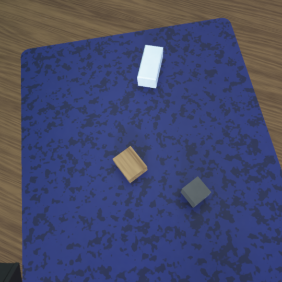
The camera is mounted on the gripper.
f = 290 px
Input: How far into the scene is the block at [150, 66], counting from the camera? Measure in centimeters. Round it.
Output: approximately 38 cm
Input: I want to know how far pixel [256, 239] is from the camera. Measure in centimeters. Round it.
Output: approximately 32 cm
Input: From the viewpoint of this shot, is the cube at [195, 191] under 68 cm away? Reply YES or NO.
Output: YES
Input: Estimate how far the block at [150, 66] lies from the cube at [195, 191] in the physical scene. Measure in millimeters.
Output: approximately 173 mm
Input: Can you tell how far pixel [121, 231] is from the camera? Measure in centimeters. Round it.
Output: approximately 33 cm
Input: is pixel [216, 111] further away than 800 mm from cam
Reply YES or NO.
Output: NO
